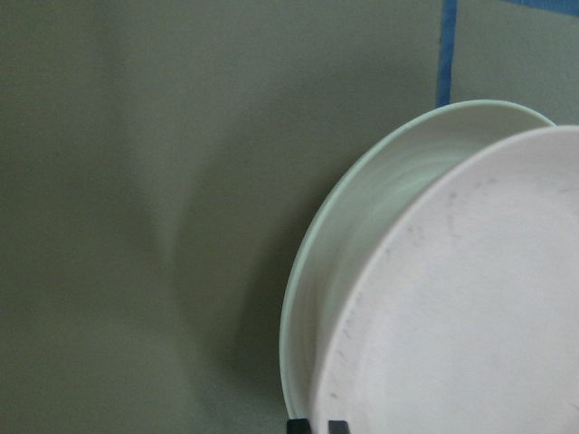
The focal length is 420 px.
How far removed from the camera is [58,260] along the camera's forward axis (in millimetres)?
170

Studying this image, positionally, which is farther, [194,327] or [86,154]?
[194,327]

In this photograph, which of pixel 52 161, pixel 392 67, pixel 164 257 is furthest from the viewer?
pixel 392 67

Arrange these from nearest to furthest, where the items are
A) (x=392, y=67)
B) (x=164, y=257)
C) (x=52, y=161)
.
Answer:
(x=52, y=161)
(x=164, y=257)
(x=392, y=67)

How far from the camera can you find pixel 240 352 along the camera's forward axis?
20.7 centimetres

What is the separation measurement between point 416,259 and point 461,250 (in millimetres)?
23

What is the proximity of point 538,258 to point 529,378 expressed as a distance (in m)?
0.062

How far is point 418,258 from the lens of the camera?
0.183 metres

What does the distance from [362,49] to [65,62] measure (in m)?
0.133

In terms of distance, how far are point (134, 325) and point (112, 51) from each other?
11.5 cm

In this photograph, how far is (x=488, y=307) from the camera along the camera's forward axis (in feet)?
0.654

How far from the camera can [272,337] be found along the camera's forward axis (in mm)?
212

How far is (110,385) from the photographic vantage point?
0.185 meters

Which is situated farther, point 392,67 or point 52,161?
point 392,67

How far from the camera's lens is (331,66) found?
203 mm

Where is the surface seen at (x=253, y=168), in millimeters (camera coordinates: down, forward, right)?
(-24, 196, -17)

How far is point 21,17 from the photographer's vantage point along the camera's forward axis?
0.153 meters

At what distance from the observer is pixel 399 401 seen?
0.613 ft

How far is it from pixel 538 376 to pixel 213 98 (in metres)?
0.209

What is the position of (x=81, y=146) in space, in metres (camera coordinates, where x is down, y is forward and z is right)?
(-0.029, 0.167, -0.083)

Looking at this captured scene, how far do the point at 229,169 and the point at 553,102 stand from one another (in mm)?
213

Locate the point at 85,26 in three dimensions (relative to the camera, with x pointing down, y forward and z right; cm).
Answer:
(-7.4, 16.1, -7.9)

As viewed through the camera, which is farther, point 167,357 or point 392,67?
point 392,67
